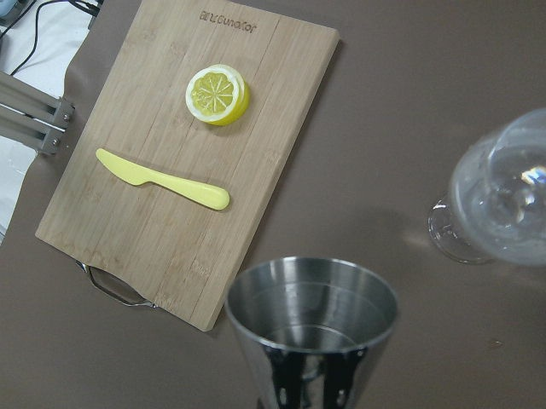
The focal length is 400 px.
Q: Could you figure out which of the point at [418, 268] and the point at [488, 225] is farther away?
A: the point at [418, 268]
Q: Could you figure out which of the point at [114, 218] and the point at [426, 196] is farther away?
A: the point at [114, 218]
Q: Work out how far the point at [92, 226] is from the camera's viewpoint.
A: around 437 millimeters
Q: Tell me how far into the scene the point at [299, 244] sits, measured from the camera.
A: around 391 millimeters
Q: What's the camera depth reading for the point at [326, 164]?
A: around 395 millimeters
